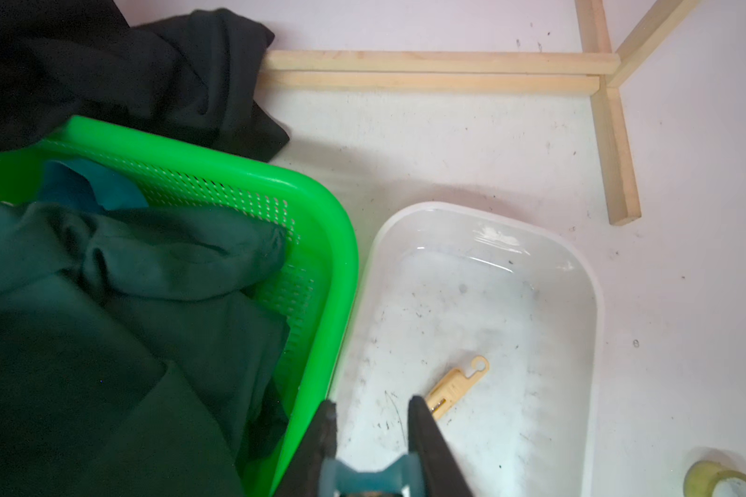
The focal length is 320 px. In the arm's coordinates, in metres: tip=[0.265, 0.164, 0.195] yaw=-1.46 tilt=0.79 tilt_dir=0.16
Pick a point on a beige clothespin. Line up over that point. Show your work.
Beige clothespin: pixel (456, 384)
Going straight down, the gripper lands at: (386, 371)
Offset right in the image ≈ 0.057 m
Offset up in the image ≈ -0.007 m
Image right, in the arm's axes = (cos(yaw), sin(yaw)) = (cos(-1.46), sin(-1.46)) = (0.111, -0.994)
Image up, in the arm's axes = (-sin(yaw), cos(yaw)) = (0.994, 0.111)
Move = offset right × image right + offset up × image up = 0.057 × (0.111, -0.994) + (-0.007) × (0.994, 0.111) = (-0.001, -0.057) m
Goal = tip + move = (0.265, 0.164) + (-0.001, -0.057) = (0.264, 0.107) m
Length of the move = √((-0.001)² + (-0.057)²) = 0.057 m
Lined up to begin with (within 0.02 m)? 0.057 ≥ 0.02, so no
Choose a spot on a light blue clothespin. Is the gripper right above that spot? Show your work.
Light blue clothespin: pixel (368, 486)
Going straight down, the gripper lands at: (386, 371)
Offset right in the image ≈ 0.000 m
Offset up in the image ≈ -0.008 m
Image right, in the arm's axes = (cos(yaw), sin(yaw)) = (cos(-1.46), sin(-1.46)) = (0.111, -0.994)
Image up, in the arm's axes = (-sin(yaw), cos(yaw)) = (0.994, 0.111)
Move = offset right × image right + offset up × image up = 0.000 × (0.111, -0.994) + (-0.008) × (0.994, 0.111) = (-0.008, -0.001) m
Goal = tip + move = (0.265, 0.164) + (-0.008, -0.001) = (0.257, 0.163) m
Length of the move = √((-0.008)² + (-0.001)²) = 0.008 m
Lined up (within 0.02 m)? 0.008 < 0.02, so yes
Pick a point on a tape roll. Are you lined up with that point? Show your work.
Tape roll: pixel (725, 490)
Going straight down, the gripper lands at: (386, 371)
Offset right in the image ≈ 0.245 m
Offset up in the image ≈ -0.070 m
Image right, in the arm's axes = (cos(yaw), sin(yaw)) = (cos(-1.46), sin(-1.46)) = (0.111, -0.994)
Image up, in the arm's axes = (-sin(yaw), cos(yaw)) = (0.994, 0.111)
Move = offset right × image right + offset up × image up = 0.245 × (0.111, -0.994) + (-0.070) × (0.994, 0.111) = (-0.042, -0.251) m
Goal = tip + move = (0.265, 0.164) + (-0.042, -0.251) = (0.223, -0.087) m
Length of the move = √((-0.042)² + (-0.251)²) = 0.254 m
Lined up (within 0.02 m)? 0.254 ≥ 0.02, so no
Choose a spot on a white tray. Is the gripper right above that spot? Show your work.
White tray: pixel (587, 284)
Going straight down, the gripper lands at: (386, 371)
Offset right in the image ≈ 0.148 m
Offset up in the image ≈ 0.060 m
Image right, in the arm's axes = (cos(yaw), sin(yaw)) = (cos(-1.46), sin(-1.46)) = (0.111, -0.994)
Image up, in the arm's axes = (-sin(yaw), cos(yaw)) = (0.994, 0.111)
Move = offset right × image right + offset up × image up = 0.148 × (0.111, -0.994) + 0.060 × (0.994, 0.111) = (0.076, -0.140) m
Goal = tip + move = (0.265, 0.164) + (0.076, -0.140) = (0.341, 0.024) m
Length of the move = √(0.076² + (-0.140)²) = 0.159 m
Lined up (within 0.02 m)? 0.159 ≥ 0.02, so no
